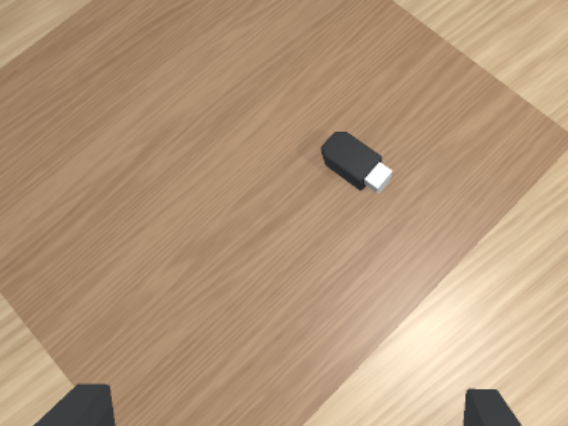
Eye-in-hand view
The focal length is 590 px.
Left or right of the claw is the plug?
right
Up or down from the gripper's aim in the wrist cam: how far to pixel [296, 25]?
up: 6.9 cm
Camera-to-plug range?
~32.7 cm
